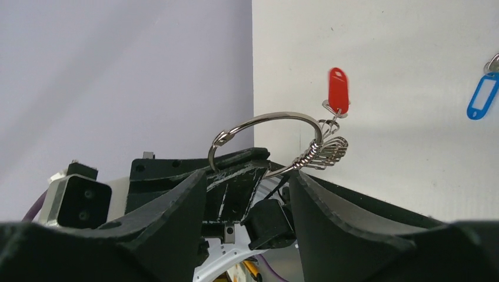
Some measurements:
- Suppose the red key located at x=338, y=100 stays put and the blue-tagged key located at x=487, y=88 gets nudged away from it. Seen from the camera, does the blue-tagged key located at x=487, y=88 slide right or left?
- Right
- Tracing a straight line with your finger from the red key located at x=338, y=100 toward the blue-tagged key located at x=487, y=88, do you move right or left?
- Right
